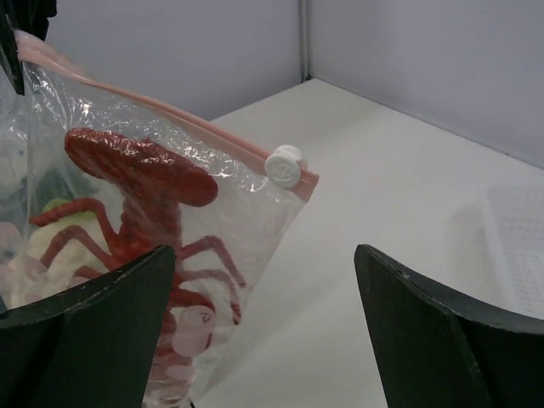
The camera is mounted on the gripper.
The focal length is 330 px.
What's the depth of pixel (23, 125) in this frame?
21.6 centimetres.
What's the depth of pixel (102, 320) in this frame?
8.7 centimetres.
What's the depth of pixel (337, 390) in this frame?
37.0 centimetres.
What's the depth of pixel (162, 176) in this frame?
19.1 centimetres.
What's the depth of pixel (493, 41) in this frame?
60.5 centimetres.
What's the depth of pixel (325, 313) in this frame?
44.1 centimetres.
